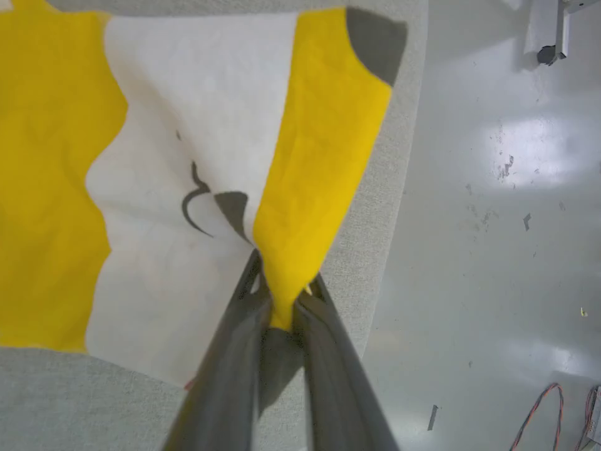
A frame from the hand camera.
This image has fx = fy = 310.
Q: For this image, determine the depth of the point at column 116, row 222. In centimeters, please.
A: 12.7 cm
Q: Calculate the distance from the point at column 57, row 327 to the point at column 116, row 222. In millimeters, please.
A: 54 mm
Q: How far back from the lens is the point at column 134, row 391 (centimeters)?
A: 16.2 cm
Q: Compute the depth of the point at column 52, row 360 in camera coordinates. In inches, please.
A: 5.6 in
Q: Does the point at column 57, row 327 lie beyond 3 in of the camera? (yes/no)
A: Yes
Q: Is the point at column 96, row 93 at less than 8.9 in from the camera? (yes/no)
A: Yes
